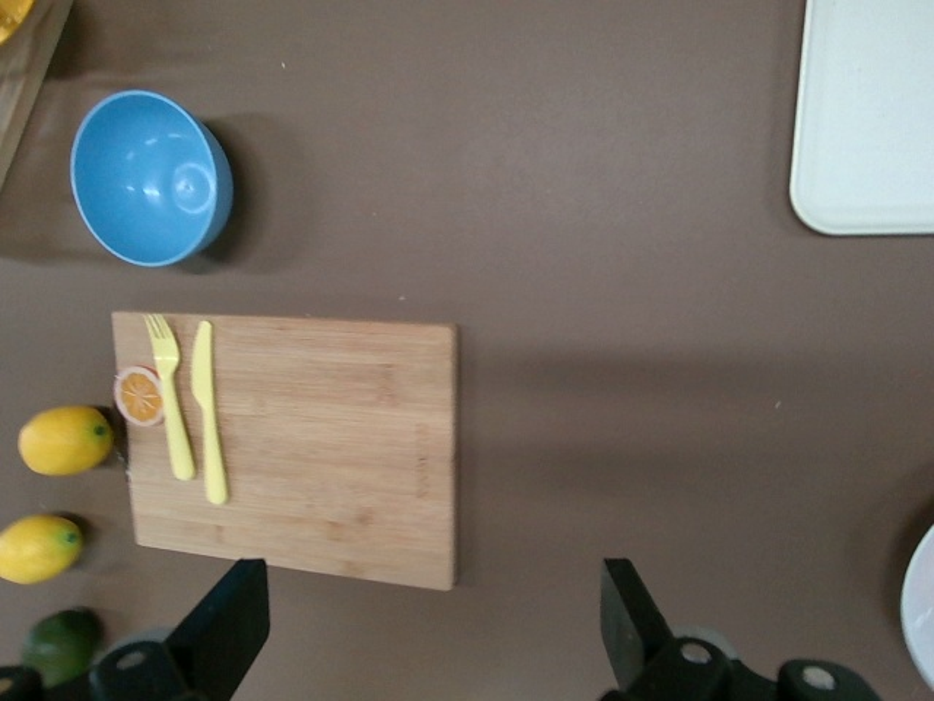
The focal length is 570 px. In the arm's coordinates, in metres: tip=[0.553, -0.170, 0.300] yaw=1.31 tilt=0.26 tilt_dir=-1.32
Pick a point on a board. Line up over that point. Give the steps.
Board: pixel (323, 438)
Spot straight below the gripper: (544, 352)
Error right in the picture ~ -0.193 m
Error up in the picture ~ -0.079 m
Picture right, in the arm's axes = (cos(yaw), sin(yaw)) = (cos(1.31), sin(1.31)) = (0.258, 0.966)
Picture up, in the arm's axes = (-sin(yaw), cos(yaw)) = (-0.966, 0.258)
Move = error right * picture right + error up * picture up = -0.193 * (0.258, 0.966) + (-0.079) * (-0.966, 0.258) = (0.027, -0.207) m
New position = tip + move = (0.553, -0.170) + (0.027, -0.207) = (0.580, -0.377) m
Length of the move = sqrt(0.027**2 + (-0.207)**2) = 0.209 m
Lined up before moving (within 0.02 m)? 0.209 >= 0.02, so no
